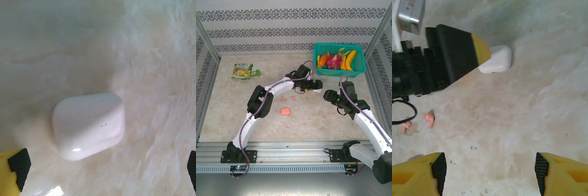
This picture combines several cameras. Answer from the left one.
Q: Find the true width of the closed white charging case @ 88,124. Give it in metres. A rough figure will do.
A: 0.06 m
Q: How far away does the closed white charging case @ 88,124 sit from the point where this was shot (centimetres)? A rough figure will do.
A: Its depth is about 11 cm.
